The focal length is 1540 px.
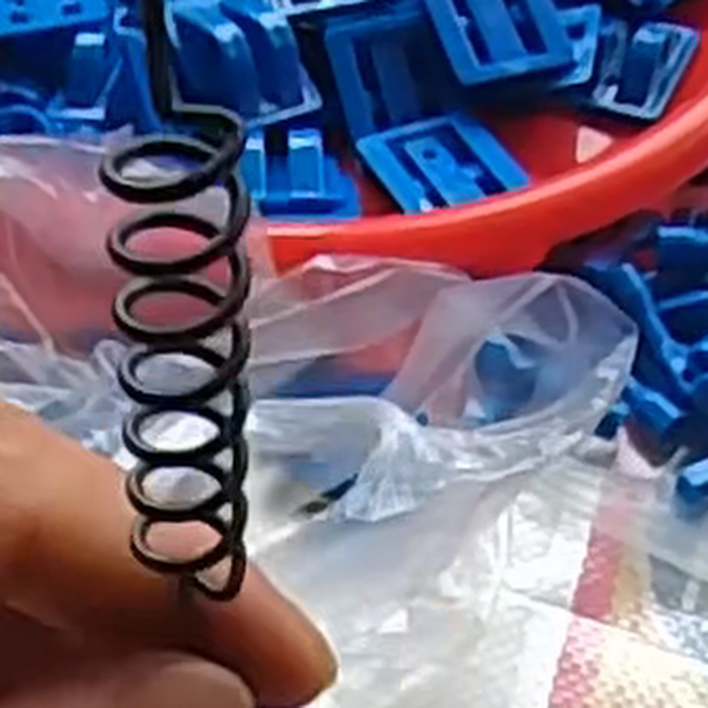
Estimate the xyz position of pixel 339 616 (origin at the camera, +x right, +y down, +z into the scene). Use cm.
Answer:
(-0.3, 5.5, 32.6)

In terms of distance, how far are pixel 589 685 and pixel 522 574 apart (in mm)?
31

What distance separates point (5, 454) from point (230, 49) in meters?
0.266

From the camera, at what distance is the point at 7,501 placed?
0.525 feet

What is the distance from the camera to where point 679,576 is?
357 millimetres

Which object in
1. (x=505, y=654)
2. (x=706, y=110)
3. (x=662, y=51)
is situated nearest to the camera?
(x=505, y=654)

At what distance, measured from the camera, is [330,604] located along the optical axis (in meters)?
0.326

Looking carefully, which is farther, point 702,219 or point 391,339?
point 702,219

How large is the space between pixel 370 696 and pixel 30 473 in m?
0.175

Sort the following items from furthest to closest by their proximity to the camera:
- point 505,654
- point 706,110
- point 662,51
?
point 662,51 → point 706,110 → point 505,654

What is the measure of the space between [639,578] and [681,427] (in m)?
0.038

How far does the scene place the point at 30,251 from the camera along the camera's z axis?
0.355 m

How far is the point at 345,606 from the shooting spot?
326 mm

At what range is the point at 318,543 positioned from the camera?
1.068 ft

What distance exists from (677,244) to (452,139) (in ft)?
0.240

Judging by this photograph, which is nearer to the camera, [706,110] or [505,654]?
[505,654]

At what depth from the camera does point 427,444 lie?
294 millimetres

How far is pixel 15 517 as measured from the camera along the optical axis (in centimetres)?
16.0

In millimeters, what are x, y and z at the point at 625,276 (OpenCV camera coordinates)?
(67, -19, 388)

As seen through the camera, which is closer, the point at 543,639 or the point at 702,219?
the point at 543,639

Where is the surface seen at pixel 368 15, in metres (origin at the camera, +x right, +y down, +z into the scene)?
(0.004, -0.096, 0.437)

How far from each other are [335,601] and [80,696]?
164 mm

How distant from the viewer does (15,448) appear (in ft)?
0.545
